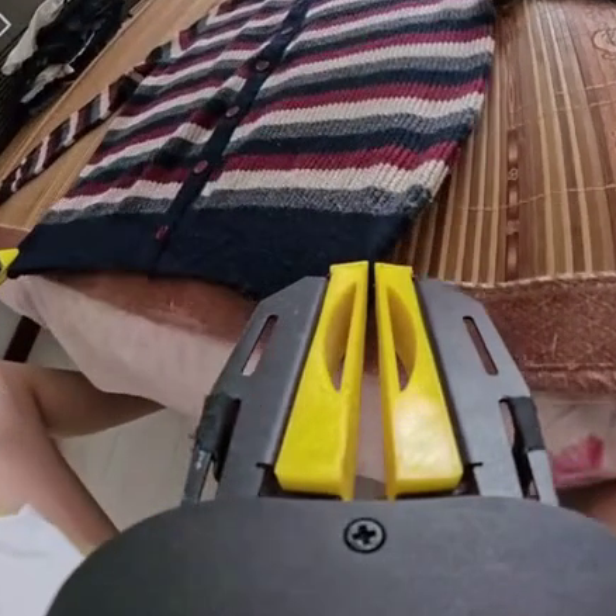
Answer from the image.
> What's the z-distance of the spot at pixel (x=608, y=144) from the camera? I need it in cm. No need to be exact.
About 20 cm.
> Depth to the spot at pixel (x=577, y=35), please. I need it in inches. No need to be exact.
It's roughly 9 in from the lens.
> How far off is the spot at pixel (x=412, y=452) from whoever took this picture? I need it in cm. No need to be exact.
About 7 cm.
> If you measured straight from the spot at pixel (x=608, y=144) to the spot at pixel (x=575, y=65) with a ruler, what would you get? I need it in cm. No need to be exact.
About 10 cm.
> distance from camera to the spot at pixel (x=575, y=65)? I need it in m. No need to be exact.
Roughly 0.23 m.
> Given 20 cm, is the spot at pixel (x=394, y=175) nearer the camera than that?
no
